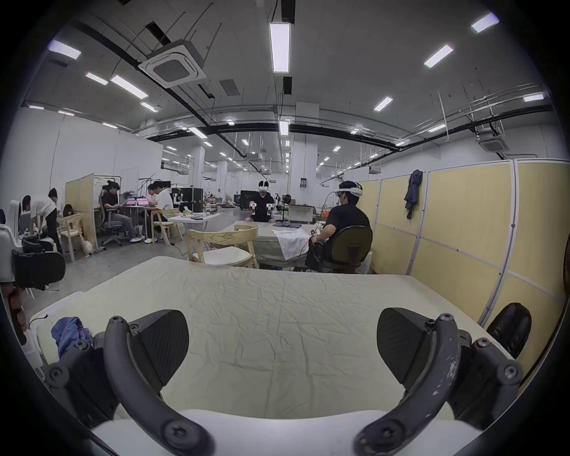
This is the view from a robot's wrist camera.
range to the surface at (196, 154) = 727 centimetres
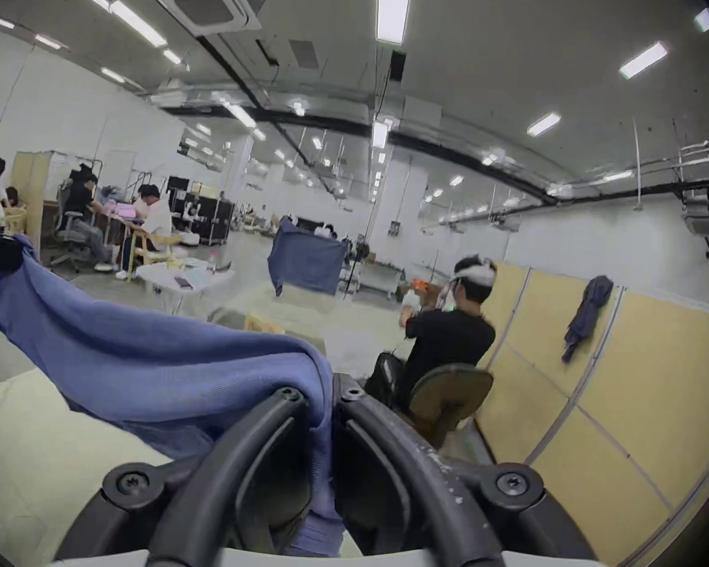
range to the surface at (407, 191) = 605 centimetres
